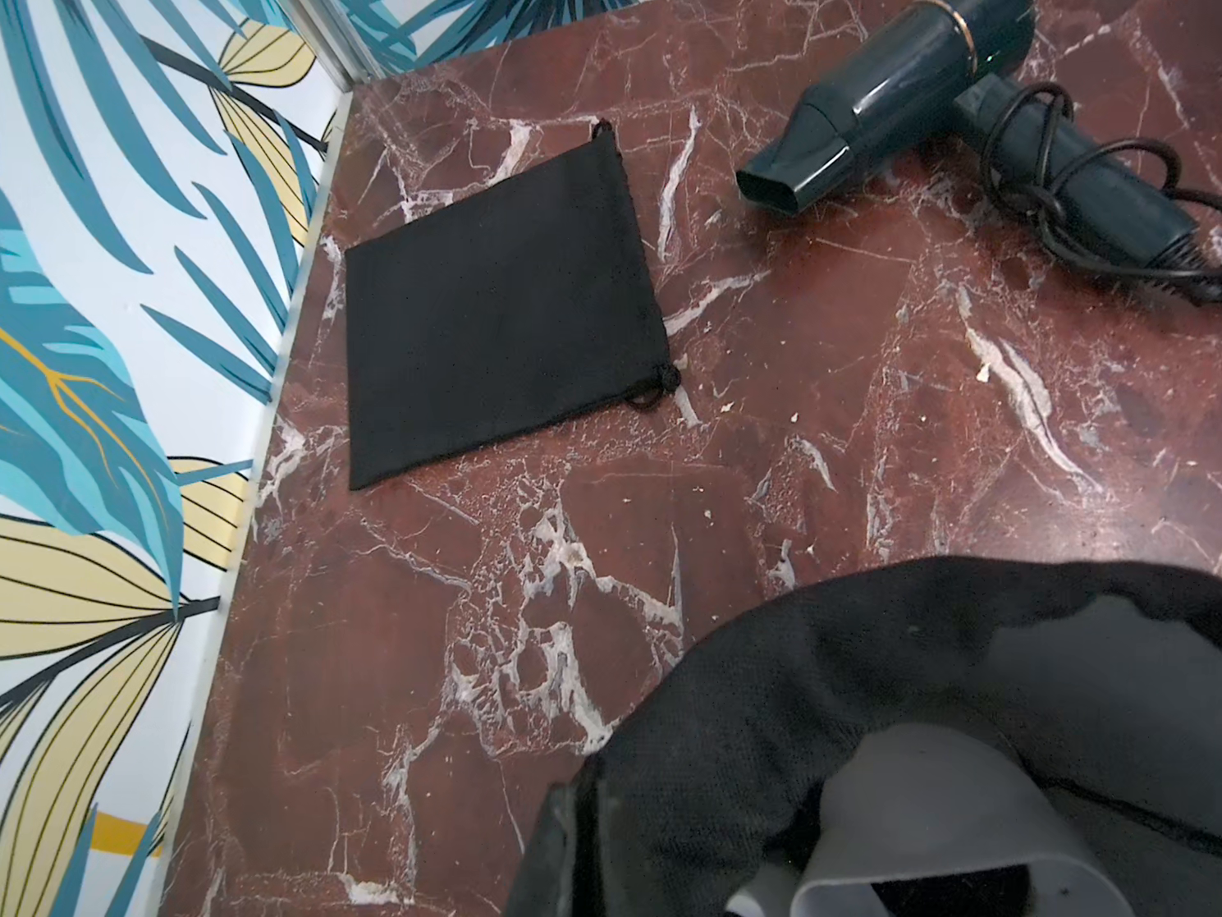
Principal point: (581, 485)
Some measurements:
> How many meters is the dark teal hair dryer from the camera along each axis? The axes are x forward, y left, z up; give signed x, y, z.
0.310, -0.193, 0.214
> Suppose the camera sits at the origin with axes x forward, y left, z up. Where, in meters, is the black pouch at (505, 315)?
0.412, 0.058, 0.121
